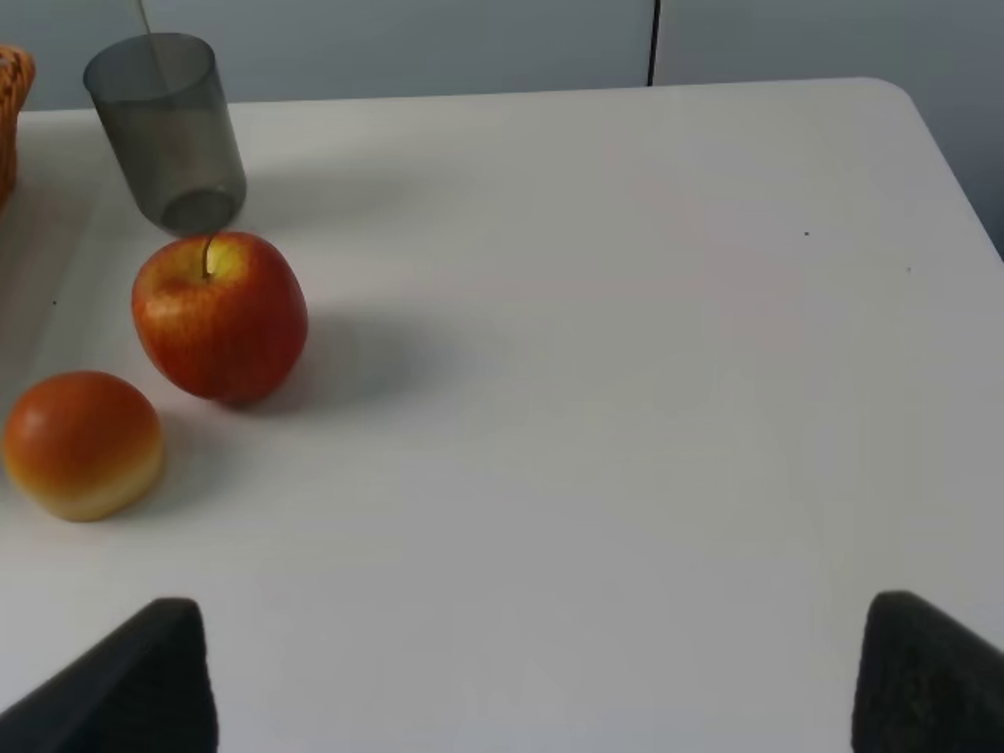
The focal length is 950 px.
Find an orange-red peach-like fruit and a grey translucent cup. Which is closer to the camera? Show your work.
Orange-red peach-like fruit: pixel (82, 443), depth ~ 40.0 cm
Grey translucent cup: pixel (167, 130), depth ~ 51.2 cm
Comparison: 40.0 < 51.2
Answer: orange-red peach-like fruit
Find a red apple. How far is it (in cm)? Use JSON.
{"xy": [218, 316], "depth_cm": 42.8}
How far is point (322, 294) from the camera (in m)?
0.52
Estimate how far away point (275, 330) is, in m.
0.44
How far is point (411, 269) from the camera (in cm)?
53.5
